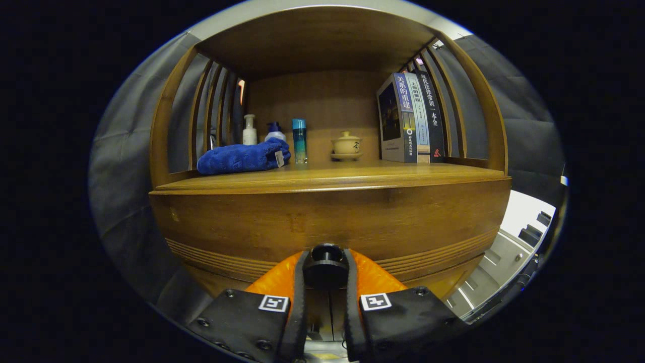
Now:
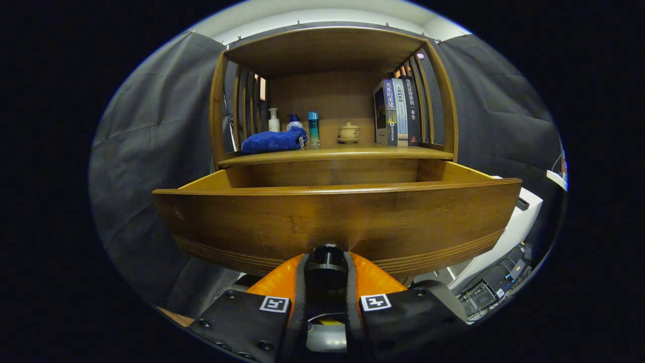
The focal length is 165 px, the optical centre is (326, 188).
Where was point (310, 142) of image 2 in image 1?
[295, 160]
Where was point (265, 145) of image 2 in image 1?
[224, 163]
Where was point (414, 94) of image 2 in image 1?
[433, 92]
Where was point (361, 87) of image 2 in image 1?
[361, 89]
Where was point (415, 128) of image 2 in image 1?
[438, 138]
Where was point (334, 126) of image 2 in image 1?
[327, 138]
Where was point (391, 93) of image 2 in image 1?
[405, 90]
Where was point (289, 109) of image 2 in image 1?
[270, 116]
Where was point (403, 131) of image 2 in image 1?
[424, 141]
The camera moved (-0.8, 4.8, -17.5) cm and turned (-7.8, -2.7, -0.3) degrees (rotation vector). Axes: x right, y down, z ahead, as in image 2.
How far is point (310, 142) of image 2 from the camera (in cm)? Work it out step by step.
Match in image 1: (295, 160)
Lens distortion: too large to triangulate
Estimated depth ≈ 67.5 cm
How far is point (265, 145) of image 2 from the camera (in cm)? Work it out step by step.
Match in image 1: (224, 163)
Lens distortion: too large to triangulate
Estimated depth ≈ 46.0 cm
